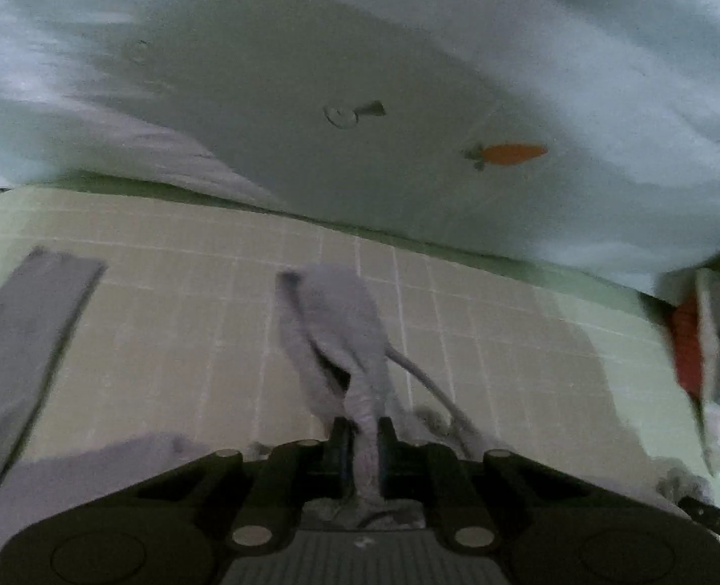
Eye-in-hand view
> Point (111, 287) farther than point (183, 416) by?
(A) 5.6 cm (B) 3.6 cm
B
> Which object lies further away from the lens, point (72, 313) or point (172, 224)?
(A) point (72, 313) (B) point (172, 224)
B
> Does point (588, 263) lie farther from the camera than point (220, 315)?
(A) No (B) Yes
B
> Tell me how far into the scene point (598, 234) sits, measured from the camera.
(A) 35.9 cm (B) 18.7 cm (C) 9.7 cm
A
